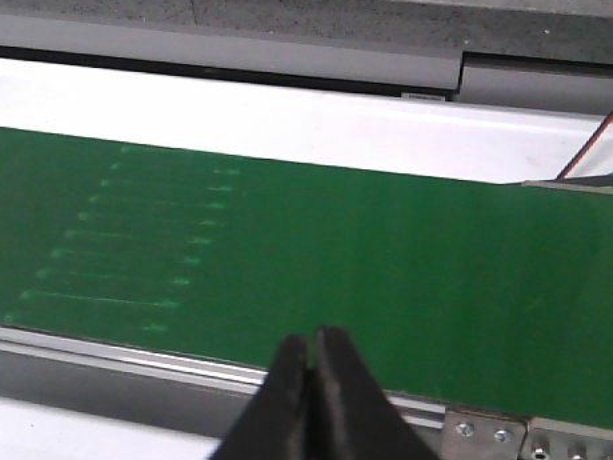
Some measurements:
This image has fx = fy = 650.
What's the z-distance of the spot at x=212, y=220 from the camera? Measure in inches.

14.7 inches

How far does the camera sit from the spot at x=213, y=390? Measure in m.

0.318 metres

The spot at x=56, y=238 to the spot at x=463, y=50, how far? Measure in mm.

338 millimetres

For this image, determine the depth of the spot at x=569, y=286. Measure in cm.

33.1 centimetres

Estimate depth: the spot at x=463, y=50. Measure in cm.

51.9 centimetres

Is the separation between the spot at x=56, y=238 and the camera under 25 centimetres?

no

